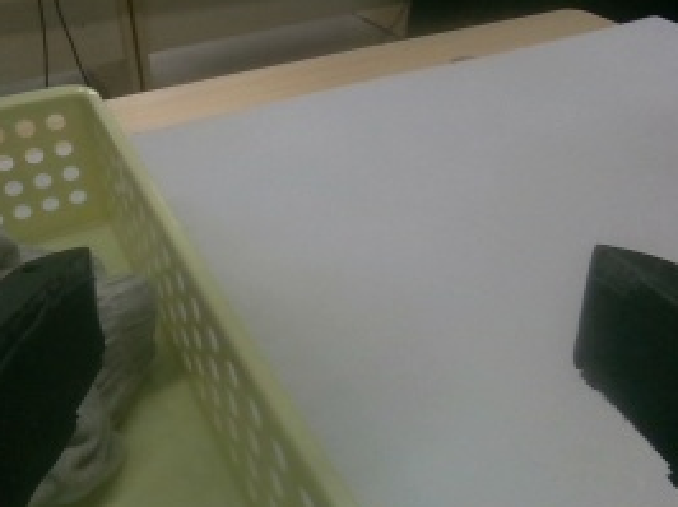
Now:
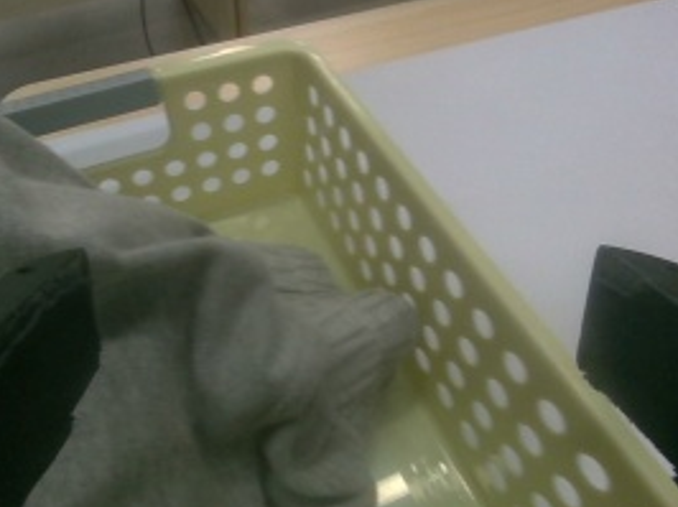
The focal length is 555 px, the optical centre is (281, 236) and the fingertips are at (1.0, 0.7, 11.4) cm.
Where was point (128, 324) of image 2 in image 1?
out of view
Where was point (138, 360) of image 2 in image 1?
out of view
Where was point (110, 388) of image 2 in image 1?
out of view
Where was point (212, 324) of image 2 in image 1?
out of view
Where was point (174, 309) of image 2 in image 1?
out of view
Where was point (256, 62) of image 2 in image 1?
[46, 102]
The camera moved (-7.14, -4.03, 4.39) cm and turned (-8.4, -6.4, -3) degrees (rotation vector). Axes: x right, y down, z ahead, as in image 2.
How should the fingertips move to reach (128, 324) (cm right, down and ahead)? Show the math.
In image 1: out of view, so can't triangulate
Estimated depth: about 13.5 cm
Right of the camera = (x - centre x) * depth / focal length = (128 - 281) * 13.5 / 555 = -3.7 cm
Down from the camera = (y - centre y) * depth / focal length = (324 - 236) * 13.5 / 555 = 2.1 cm
From the fingertips = (right, down, depth) - fingertips = (-3.7, 2.1, 13.5) - (1.0, 0.7, 11.4) = (-4.7, 1.4, 2.1) cm
Between the fingers? no
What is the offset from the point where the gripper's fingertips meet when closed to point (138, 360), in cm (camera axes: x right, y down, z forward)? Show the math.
In image 1: out of view, so can't triangulate
Estimated depth: about 14.2 cm
Right of the camera = (x - centre x) * depth / focal length = (138 - 281) * 14.2 / 555 = -3.7 cm
Down from the camera = (y - centre y) * depth / focal length = (360 - 236) * 14.2 / 555 = 3.2 cm
From the fingertips = (right, down, depth) - fingertips = (-3.7, 3.2, 14.2) - (1.0, 0.7, 11.4) = (-4.7, 2.5, 2.8) cm
Between the fingers? no
